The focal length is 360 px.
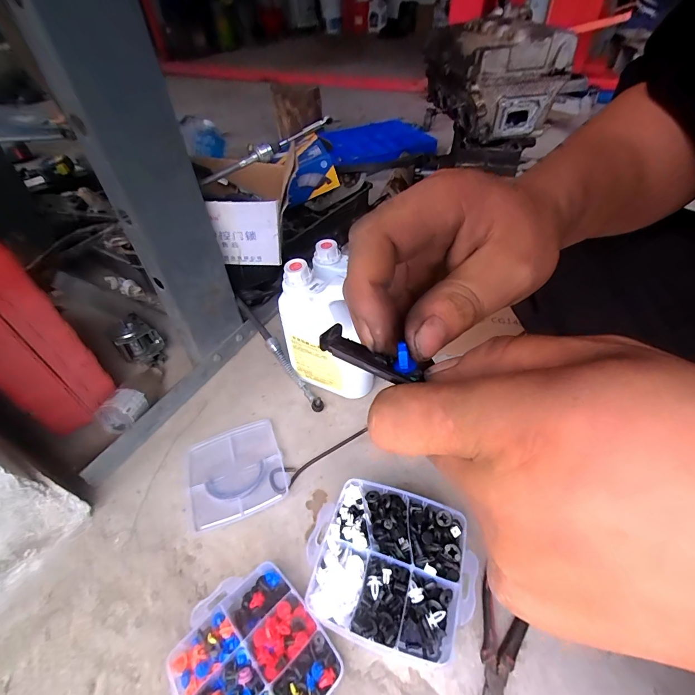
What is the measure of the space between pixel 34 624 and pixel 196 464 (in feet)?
0.85

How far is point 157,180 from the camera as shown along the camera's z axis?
52.6cm

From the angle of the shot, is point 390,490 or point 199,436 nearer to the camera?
point 390,490

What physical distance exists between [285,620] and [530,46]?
1051 mm

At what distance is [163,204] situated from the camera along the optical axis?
54.7 cm

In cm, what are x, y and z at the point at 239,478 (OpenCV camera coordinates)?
(-17.5, 21.0, 57.9)

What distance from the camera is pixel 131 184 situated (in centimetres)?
48.6

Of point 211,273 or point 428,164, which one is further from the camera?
point 428,164

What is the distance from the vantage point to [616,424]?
0.275 feet

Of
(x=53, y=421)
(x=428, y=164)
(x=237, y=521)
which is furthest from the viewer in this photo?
(x=428, y=164)

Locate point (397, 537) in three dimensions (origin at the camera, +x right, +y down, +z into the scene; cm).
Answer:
(6.0, 22.4, 42.5)

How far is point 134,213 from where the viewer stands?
1.641ft

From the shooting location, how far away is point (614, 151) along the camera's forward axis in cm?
23.2

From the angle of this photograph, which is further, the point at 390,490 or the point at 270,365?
the point at 270,365

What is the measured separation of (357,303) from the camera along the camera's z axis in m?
0.14

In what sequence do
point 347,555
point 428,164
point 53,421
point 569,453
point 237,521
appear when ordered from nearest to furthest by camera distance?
point 569,453 < point 347,555 < point 237,521 < point 53,421 < point 428,164

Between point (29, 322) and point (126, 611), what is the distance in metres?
0.41

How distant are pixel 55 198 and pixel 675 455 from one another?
1125 mm

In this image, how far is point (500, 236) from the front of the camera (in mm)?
153

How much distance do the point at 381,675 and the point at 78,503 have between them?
1.531ft

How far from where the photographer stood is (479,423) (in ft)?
0.32

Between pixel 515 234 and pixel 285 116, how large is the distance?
167.3 cm

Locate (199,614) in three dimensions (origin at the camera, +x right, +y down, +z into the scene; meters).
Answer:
(-0.176, 0.318, 0.427)
